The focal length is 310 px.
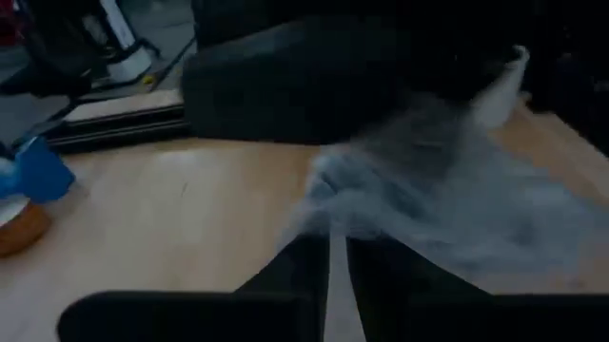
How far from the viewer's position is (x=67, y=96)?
215.3 centimetres

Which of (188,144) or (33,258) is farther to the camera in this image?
(188,144)

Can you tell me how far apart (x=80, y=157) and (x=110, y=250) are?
0.230 meters

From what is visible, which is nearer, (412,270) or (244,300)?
(244,300)

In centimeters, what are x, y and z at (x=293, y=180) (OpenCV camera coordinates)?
(-1.4, 0.8, 32.9)

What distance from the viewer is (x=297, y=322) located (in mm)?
34

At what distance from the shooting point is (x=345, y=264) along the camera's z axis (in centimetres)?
24.1

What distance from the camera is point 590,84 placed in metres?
0.375

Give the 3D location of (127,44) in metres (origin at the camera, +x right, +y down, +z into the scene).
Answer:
(-1.541, -1.119, 2.625)

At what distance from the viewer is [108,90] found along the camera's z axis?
8.392 feet

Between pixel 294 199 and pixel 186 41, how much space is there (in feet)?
10.992

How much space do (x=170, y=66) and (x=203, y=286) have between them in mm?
3005

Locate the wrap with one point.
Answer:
(428, 203)

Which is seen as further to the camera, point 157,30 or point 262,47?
point 157,30

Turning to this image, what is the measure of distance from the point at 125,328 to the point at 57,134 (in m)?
0.576

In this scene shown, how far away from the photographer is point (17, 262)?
0.302 metres

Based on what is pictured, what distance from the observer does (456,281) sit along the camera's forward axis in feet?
0.201

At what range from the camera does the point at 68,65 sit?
81.05 inches
